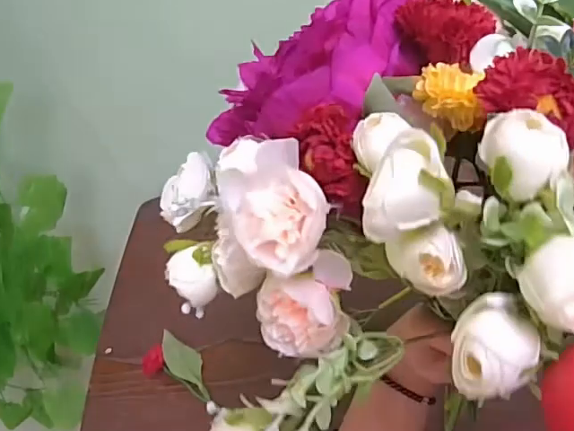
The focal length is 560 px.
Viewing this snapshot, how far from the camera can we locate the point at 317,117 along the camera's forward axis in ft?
0.673

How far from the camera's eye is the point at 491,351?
127 mm

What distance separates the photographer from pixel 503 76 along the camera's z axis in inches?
6.46

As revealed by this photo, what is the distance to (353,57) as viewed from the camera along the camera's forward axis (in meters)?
0.218

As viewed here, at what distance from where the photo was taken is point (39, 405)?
0.733 meters

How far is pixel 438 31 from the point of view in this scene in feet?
0.654

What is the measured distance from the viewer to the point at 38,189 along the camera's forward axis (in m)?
0.715

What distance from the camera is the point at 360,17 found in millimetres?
221
